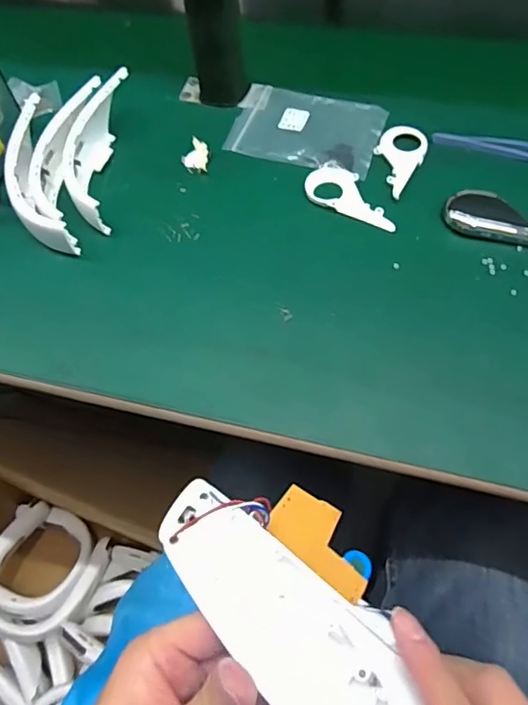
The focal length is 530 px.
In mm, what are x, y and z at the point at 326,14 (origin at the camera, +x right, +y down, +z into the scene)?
(164, -881, 1293)

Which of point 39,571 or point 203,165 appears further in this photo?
point 39,571

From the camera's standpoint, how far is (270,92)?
0.555m

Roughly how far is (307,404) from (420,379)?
8.9cm

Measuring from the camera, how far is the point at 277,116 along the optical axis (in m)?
0.537

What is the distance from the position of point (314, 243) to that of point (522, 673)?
0.386 m

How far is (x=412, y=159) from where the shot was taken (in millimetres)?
497

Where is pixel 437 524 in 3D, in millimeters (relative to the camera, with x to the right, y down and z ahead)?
(167, 163, 531)

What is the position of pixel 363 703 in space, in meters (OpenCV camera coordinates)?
(0.044, 0.155, 0.252)

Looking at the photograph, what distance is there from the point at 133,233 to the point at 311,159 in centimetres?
19.0

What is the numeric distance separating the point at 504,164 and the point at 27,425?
2.133ft

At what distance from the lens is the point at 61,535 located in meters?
1.118

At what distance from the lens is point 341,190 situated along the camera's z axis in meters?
0.485

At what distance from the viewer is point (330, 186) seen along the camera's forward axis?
1.601 feet

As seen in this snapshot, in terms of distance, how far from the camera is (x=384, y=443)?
1.291ft

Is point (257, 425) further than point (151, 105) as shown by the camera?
No

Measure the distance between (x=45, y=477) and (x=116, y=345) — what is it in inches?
15.49

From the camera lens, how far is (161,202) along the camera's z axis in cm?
49.3

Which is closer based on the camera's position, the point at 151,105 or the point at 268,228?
the point at 268,228

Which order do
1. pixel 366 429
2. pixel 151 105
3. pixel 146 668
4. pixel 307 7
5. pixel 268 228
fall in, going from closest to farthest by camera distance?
pixel 146 668
pixel 366 429
pixel 268 228
pixel 151 105
pixel 307 7

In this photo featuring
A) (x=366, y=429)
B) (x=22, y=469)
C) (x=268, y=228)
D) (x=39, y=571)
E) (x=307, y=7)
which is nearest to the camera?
(x=366, y=429)

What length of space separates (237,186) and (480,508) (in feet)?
1.240

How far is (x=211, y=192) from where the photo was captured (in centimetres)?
49.6
